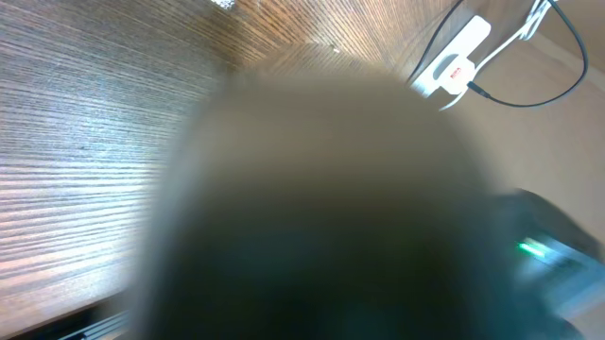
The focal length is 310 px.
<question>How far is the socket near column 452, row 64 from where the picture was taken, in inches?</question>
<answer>Depth: 17.6in.</answer>
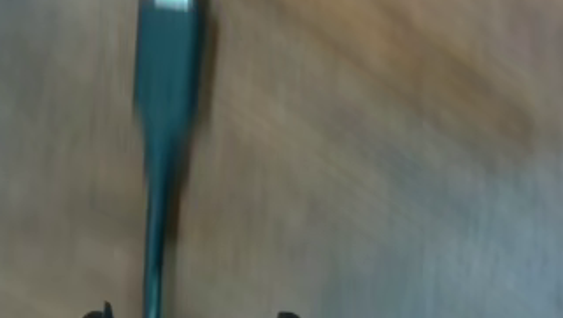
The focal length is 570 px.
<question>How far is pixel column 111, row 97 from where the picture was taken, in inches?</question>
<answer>Depth: 4.3in.</answer>
